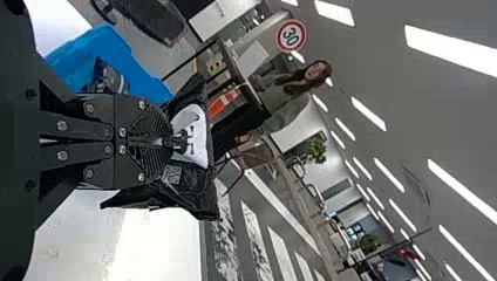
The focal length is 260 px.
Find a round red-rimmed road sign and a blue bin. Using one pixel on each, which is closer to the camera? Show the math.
Round red-rimmed road sign: pixel (292, 32), depth ≈ 356.6 cm
Blue bin: pixel (101, 43), depth ≈ 54.9 cm
Depths: 54.9 < 356.6
Answer: blue bin
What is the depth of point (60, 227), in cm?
29.9
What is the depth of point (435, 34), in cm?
239.1
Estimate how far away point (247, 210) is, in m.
3.35
